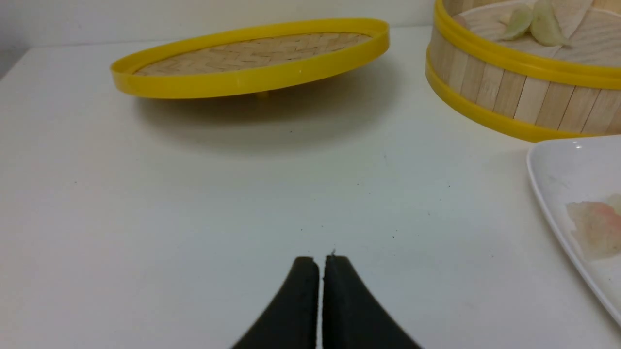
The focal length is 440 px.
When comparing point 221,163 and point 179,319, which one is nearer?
point 179,319

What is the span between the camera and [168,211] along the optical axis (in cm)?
32.5

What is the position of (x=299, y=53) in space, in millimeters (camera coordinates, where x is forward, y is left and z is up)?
(436, 13, 126)

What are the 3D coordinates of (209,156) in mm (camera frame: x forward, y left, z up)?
(375, 88, 20)

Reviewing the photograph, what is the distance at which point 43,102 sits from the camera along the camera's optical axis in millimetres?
442

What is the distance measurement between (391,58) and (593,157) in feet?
0.81

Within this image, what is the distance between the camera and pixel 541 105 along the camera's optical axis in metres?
0.37

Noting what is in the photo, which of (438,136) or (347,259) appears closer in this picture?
(347,259)

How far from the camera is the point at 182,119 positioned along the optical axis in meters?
0.42

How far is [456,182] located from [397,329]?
0.29 m

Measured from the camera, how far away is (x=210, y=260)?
29.0 centimetres

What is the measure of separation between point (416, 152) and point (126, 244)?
0.24 meters

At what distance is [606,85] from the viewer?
0.34m

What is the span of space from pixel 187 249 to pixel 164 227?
2.9 centimetres

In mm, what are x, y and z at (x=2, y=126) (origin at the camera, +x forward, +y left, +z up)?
(407, 287, 49)

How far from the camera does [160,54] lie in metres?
0.47

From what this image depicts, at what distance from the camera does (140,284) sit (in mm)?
275

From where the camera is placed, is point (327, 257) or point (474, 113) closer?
point (327, 257)

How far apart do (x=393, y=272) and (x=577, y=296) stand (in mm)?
113

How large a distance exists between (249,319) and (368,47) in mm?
227

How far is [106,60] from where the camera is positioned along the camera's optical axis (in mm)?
513
